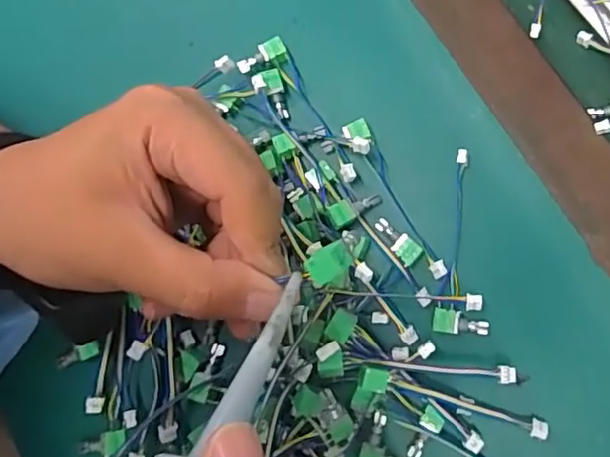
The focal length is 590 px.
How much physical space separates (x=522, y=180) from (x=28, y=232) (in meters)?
0.22

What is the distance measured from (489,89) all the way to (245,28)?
0.15m

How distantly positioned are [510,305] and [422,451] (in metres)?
0.08

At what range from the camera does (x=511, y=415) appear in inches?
11.40

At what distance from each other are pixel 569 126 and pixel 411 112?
0.09 m

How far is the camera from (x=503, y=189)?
0.999 feet

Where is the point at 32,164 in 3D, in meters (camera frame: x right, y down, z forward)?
(-0.097, -0.025, 0.242)

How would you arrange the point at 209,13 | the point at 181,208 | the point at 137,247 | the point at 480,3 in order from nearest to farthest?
the point at 137,247 → the point at 181,208 → the point at 480,3 → the point at 209,13

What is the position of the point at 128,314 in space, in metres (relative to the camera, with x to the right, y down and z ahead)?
(-0.085, 0.041, 0.330)

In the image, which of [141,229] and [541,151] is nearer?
[141,229]

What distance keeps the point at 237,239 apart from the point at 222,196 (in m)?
0.02

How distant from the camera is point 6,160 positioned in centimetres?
25.3

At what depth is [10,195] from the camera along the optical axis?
245mm

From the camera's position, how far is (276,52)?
0.34 meters

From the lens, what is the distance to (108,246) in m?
0.23

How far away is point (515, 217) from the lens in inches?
11.85

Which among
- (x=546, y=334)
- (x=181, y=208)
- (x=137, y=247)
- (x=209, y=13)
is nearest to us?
(x=137, y=247)

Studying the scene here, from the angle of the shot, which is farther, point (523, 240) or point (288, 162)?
point (288, 162)

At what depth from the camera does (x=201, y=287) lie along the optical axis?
0.22 meters

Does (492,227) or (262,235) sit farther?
(492,227)

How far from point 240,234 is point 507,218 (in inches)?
5.93

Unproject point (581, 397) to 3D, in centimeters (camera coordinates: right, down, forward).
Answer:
(13.6, 8.4, 28.2)

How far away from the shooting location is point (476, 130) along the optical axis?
311mm
